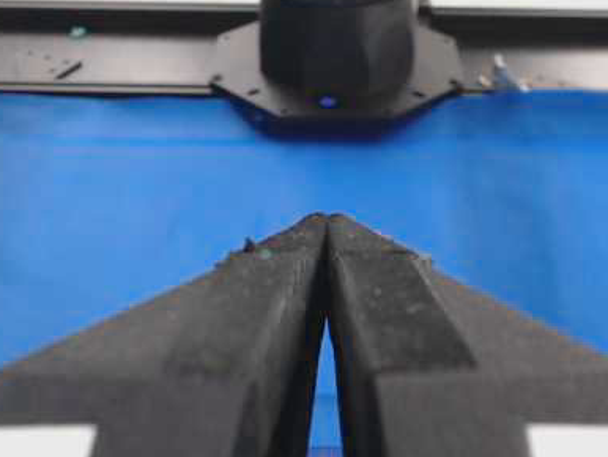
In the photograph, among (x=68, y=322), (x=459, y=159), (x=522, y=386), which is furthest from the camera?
(x=459, y=159)

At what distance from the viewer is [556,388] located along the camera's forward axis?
0.09 meters

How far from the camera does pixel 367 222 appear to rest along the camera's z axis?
2.188 feet

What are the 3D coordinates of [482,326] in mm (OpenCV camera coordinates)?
(19, 10, 106)

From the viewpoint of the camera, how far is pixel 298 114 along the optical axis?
74.1cm

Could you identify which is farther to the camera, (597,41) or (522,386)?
(597,41)

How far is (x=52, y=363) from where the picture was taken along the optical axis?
92 millimetres

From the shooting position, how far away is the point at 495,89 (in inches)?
30.76

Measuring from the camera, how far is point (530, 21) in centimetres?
92.4

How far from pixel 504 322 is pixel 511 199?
59.6cm

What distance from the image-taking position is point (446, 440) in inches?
3.35

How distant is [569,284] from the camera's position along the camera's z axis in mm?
615

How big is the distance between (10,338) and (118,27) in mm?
439

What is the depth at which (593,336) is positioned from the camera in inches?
22.63

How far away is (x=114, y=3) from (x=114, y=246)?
1.236 ft

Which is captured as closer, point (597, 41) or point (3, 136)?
point (3, 136)

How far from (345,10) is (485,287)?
241mm

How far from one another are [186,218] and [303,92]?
0.16 meters

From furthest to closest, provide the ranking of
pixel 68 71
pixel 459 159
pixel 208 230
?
pixel 68 71
pixel 459 159
pixel 208 230

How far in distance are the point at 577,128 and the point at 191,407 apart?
715 mm

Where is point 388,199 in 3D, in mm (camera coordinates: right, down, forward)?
(58, -20, 689)

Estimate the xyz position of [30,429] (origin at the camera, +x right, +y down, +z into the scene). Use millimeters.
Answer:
(-21, 16, 79)
